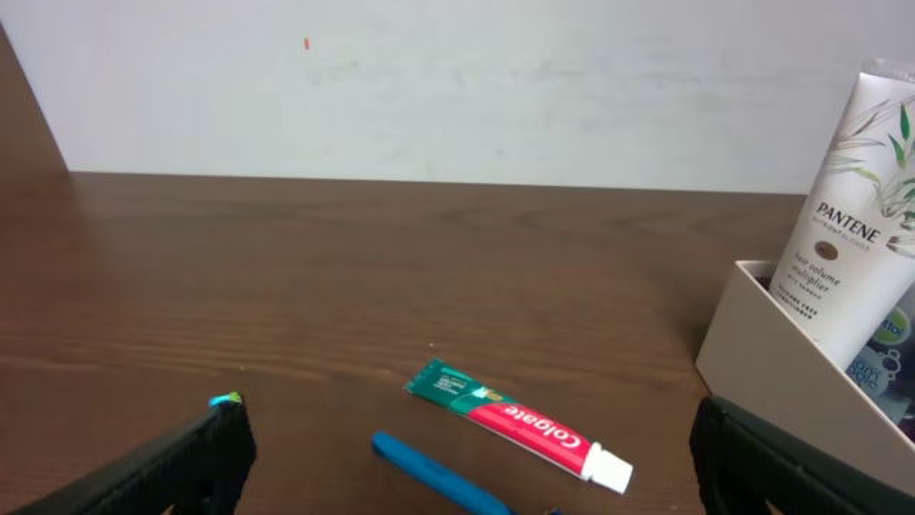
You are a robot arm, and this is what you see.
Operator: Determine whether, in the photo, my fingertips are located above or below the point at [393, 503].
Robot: The fingertips appear above the point at [393, 503] in the photo.
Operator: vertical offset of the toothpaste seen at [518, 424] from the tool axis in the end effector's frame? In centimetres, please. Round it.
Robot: Shift 14 cm down.
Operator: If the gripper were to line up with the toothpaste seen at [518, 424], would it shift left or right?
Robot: It's right for the toothpaste seen at [518, 424].
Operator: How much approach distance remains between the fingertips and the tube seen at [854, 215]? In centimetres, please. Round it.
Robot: 14 cm or so.
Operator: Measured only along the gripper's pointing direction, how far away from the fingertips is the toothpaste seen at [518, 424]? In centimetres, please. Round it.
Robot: The toothpaste seen at [518, 424] is 13 cm ahead.
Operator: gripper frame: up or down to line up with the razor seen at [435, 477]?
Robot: Move the gripper down.
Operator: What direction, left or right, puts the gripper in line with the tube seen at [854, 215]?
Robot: Easy: right.
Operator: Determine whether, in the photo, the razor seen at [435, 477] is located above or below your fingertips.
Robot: The razor seen at [435, 477] appears below the fingertips in the photo.
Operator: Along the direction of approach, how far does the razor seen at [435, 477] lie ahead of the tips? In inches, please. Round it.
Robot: The razor seen at [435, 477]: 4 in.
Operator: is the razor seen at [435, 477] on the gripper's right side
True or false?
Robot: False.
